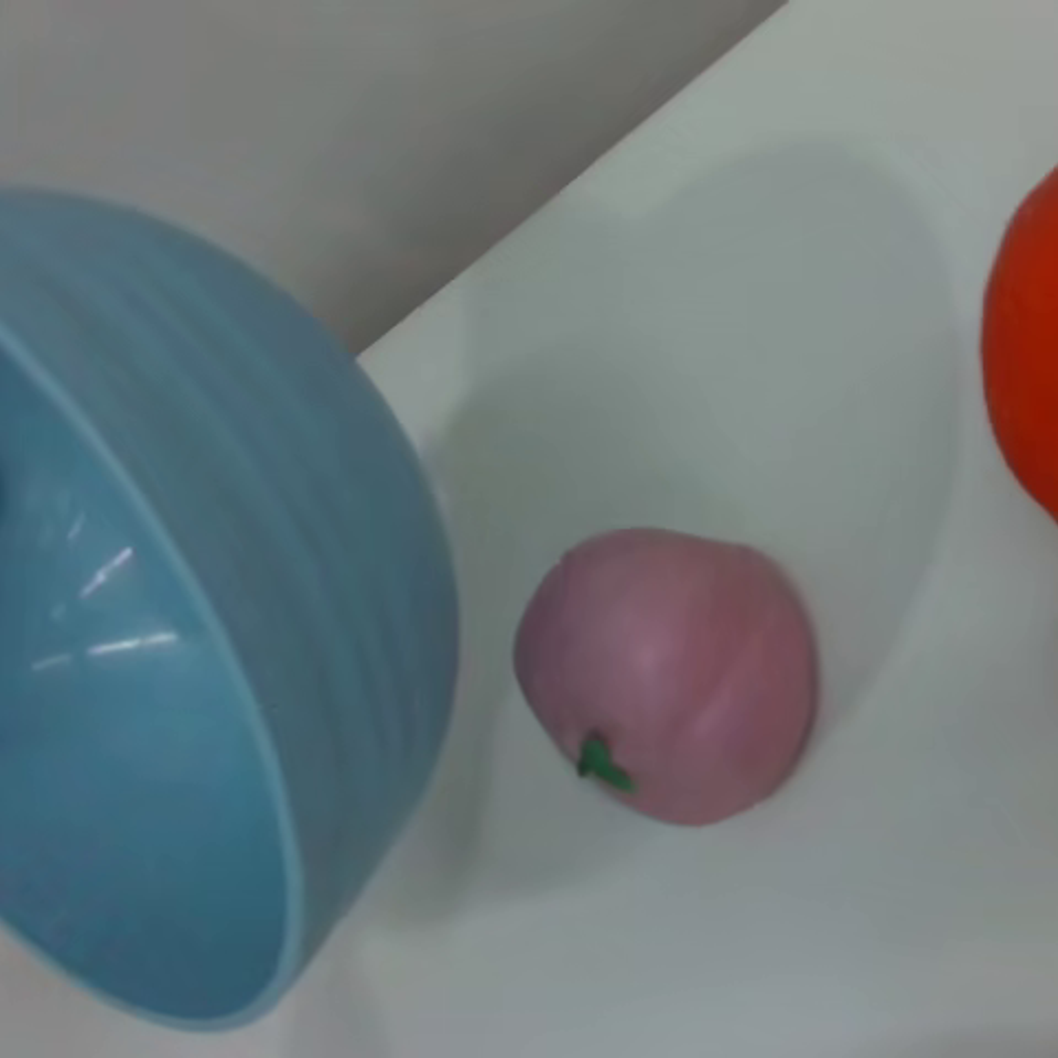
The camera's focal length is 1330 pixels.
Which horizontal direction in the frame leads the blue bowl at pixel (228,589) to the pink ball at pixel (664,644)? Return JSON. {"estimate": "right"}
Is the width of the pink ball at pixel (664,644) under 50 millimetres? Return JSON. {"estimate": false}
